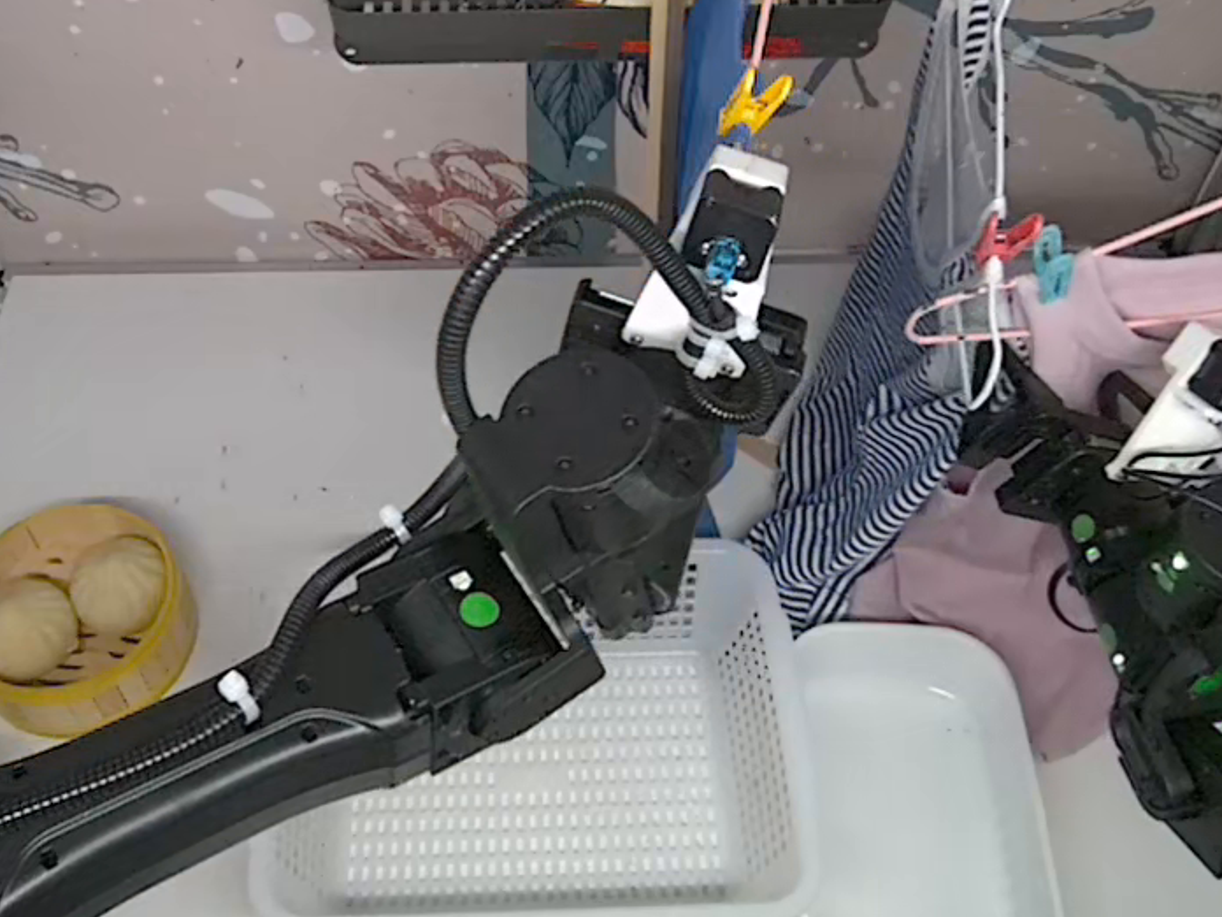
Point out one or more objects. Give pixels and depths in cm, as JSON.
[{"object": "white plastic tray", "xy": [917, 840], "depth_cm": 88.2}]
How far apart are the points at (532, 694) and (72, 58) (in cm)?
82.2
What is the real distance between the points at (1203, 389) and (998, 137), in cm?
16.7
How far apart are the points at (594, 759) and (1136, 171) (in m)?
0.79
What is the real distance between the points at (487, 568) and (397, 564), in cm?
3.6
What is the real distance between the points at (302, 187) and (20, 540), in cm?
43.2
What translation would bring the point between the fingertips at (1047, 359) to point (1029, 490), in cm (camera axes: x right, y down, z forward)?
-3.9, 7.3, -7.2
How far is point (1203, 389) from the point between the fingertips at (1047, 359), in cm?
12.2
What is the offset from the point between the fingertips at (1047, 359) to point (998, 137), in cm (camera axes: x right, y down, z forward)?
-6.9, -11.5, -10.5
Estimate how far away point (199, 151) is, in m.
1.20
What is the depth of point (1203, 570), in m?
0.58
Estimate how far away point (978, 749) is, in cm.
92.1
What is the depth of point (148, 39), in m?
1.10
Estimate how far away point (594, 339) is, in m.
0.56
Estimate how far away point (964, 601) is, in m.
0.97
